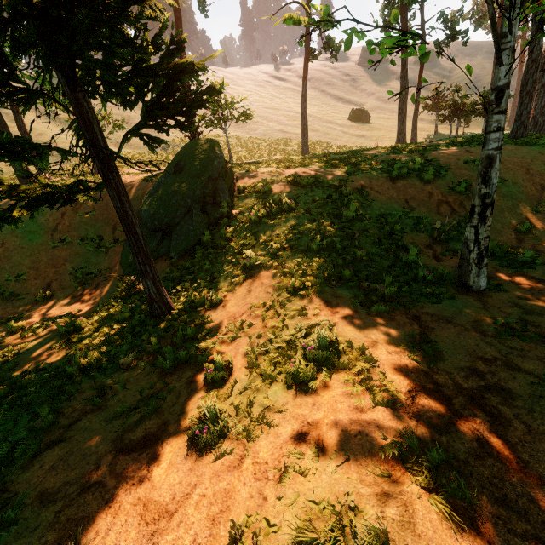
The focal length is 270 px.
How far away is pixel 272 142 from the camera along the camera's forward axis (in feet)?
112

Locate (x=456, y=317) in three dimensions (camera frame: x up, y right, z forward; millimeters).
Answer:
(-962, 3949, 5863)

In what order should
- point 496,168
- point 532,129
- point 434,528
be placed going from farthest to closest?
1. point 532,129
2. point 496,168
3. point 434,528

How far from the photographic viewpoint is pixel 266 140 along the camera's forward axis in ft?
115

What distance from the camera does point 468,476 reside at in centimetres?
288

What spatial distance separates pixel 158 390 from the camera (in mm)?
5109

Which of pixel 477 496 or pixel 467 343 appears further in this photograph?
pixel 467 343

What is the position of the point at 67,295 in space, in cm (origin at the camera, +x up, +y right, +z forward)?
(-90, -820, 1091)

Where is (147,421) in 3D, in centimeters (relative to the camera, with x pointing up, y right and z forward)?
(-242, -202, 442)

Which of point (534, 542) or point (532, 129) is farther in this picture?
point (532, 129)

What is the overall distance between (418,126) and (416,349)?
60.3m

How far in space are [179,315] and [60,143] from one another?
40.9 metres

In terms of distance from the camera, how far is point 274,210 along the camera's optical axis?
10352 mm

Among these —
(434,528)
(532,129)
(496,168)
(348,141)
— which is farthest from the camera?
(348,141)

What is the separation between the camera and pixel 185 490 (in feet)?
10.5

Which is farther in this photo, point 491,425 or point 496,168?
point 496,168

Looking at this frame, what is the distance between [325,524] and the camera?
2.27 metres

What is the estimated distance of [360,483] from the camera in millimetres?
2633

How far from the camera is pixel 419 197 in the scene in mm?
11195

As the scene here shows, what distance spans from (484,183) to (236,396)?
6.87 metres

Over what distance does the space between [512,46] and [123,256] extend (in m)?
13.2

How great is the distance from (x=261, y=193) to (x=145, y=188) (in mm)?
6095

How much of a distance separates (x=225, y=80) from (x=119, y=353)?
3477 inches
